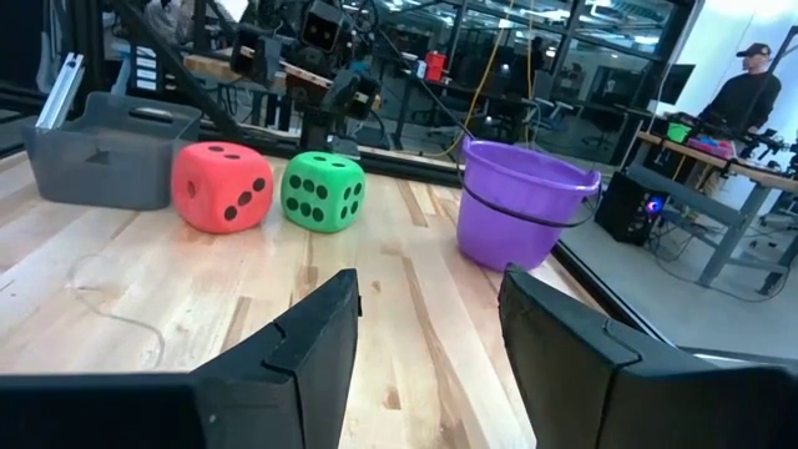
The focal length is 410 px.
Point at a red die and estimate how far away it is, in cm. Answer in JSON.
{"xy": [222, 182], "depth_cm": 41.4}
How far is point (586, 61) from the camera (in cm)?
444.9
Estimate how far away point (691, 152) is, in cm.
290.9
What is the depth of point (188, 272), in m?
0.372
